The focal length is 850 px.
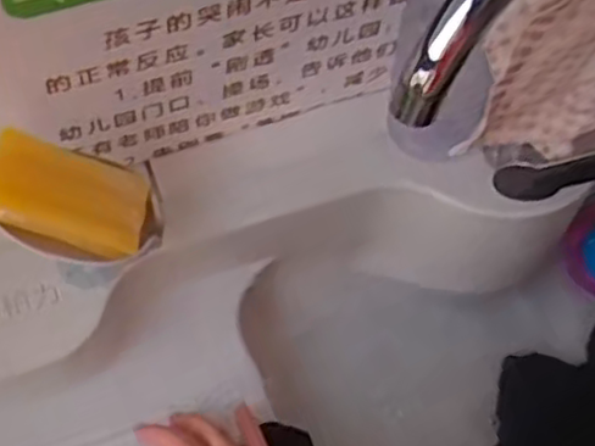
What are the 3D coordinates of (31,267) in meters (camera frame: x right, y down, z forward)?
(-0.195, 0.032, 0.606)

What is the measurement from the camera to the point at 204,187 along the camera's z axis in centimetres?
67.5

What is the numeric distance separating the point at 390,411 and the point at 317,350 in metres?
0.081

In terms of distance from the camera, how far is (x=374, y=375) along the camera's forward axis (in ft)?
2.401

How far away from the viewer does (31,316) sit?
593 mm

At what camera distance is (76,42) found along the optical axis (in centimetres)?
53.2

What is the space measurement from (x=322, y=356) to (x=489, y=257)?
171 millimetres

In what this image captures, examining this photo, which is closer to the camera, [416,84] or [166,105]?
[416,84]

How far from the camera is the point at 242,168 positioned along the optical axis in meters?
0.692

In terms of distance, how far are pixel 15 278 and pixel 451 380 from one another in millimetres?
379

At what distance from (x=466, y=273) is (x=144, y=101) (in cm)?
32.4

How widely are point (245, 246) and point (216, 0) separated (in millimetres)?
213

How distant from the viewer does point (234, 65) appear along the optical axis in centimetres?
61.8

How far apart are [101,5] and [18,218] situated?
0.142m

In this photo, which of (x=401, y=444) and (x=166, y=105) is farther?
(x=401, y=444)

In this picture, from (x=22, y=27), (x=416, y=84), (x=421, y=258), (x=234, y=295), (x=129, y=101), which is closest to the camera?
(x=416, y=84)

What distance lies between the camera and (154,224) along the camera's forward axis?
0.583 m

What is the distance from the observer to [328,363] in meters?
0.715

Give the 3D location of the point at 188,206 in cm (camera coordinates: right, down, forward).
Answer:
(-8.6, -1.3, 66.5)

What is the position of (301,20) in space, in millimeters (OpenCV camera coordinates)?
(2, -142, 605)

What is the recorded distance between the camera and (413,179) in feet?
2.321

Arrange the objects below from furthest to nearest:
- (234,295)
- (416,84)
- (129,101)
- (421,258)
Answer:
(421,258) > (234,295) > (129,101) > (416,84)

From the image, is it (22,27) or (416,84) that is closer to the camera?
(416,84)
